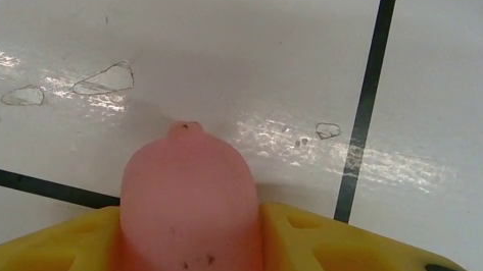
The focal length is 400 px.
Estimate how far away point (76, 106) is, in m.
0.10
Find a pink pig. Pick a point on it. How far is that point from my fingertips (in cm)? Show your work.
Where the fingertips would meet: pixel (192, 227), depth ≈ 9.3 cm
Pink pig: pixel (186, 208), depth ≈ 7.9 cm
Forward = object depth - fingertip depth = 7.9 - 9.3 = -1.4 cm
Right of the fingertips ≈ -0.2 cm
Down from the fingertips ≈ -0.9 cm
Straight-line distance = √(forward² + right² + down²) = √((-1.4)² + (-0.2)² + (-0.9)²) = 1.7 cm
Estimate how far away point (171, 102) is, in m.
0.10
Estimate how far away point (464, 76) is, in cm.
10.3
